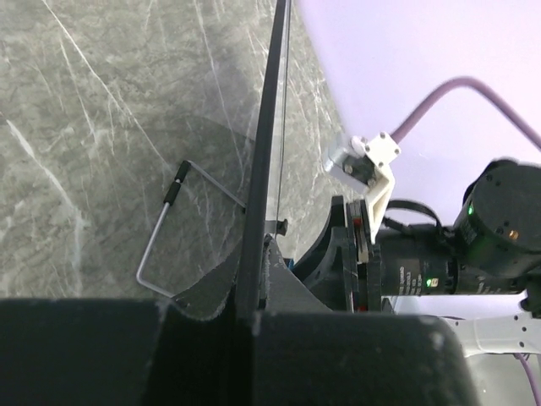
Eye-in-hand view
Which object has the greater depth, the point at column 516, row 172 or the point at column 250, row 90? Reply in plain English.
The point at column 250, row 90 lies farther out.
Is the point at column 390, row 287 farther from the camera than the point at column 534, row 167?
yes
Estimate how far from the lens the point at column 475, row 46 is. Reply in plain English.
The camera is 25.1 inches from the point at column 475, row 46.
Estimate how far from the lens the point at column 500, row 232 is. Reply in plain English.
I'd say 7.3 inches.
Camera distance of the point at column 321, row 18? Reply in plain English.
Looks like 29.8 inches.
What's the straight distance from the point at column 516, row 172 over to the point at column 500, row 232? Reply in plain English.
Around 1.6 inches.
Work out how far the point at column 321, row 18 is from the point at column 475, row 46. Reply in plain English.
About 13.0 inches apart.
